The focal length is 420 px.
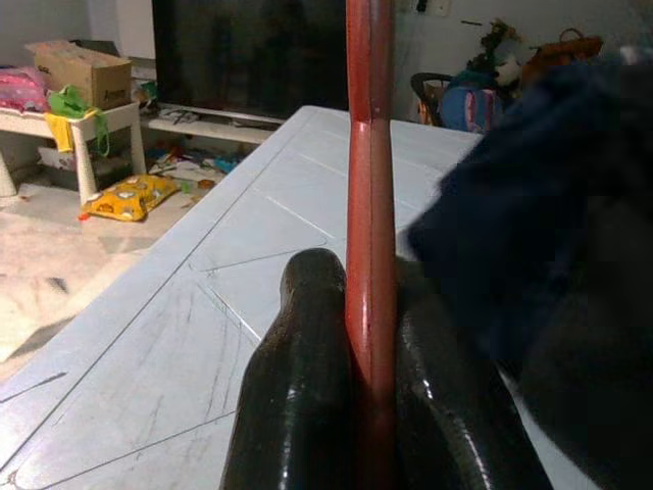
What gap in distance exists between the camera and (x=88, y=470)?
15.6 centimetres

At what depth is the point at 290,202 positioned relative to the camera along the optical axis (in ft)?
1.295

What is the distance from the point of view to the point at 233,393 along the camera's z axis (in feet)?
0.637

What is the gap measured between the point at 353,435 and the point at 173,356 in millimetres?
173

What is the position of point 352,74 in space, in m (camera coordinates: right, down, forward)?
(0.005, -0.038, 0.090)

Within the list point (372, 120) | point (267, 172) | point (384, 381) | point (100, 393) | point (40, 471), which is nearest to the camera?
point (384, 381)

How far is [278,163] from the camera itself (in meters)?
0.489

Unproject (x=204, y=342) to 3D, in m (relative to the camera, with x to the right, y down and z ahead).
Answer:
(-0.066, 0.052, 0.221)

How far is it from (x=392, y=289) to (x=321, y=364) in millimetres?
18

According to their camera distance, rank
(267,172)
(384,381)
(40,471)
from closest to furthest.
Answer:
1. (384,381)
2. (40,471)
3. (267,172)

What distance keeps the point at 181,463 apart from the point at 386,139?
0.149m

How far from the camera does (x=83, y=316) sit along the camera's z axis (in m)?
0.229

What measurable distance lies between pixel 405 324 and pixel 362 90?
5.1 cm

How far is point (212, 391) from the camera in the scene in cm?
19.4

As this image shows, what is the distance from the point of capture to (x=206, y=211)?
361 millimetres

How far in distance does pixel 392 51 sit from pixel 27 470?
190 mm

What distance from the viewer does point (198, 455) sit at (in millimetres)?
166

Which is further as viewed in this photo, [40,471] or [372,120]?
[40,471]

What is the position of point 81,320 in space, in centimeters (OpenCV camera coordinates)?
(-13.7, 4.1, 22.7)

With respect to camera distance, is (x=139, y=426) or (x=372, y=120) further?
(x=139, y=426)

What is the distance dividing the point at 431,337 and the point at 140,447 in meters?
0.155

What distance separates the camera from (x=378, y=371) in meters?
0.063
